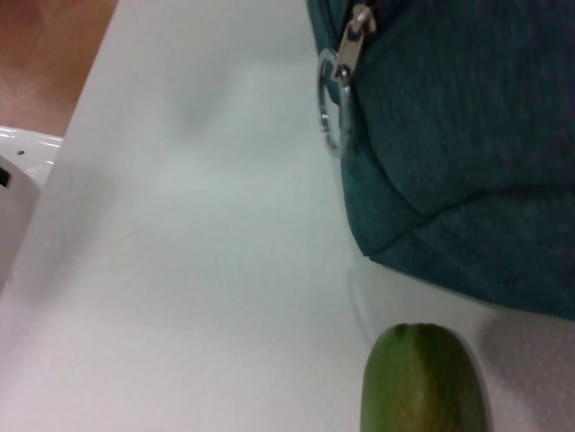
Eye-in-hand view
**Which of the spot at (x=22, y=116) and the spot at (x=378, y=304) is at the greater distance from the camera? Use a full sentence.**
Between the spot at (x=22, y=116) and the spot at (x=378, y=304), the object deeper in the scene is the spot at (x=22, y=116).

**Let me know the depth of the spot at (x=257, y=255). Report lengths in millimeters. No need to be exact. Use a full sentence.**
The spot at (x=257, y=255) lies at roughly 232 millimeters from the camera.

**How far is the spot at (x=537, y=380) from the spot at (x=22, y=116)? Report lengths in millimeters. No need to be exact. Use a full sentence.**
The segment joining the spot at (x=537, y=380) and the spot at (x=22, y=116) has a length of 1136 millimeters.

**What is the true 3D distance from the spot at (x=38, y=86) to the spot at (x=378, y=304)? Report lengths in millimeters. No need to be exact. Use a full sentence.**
distance from the spot at (x=38, y=86) to the spot at (x=378, y=304) is roughly 1105 millimeters

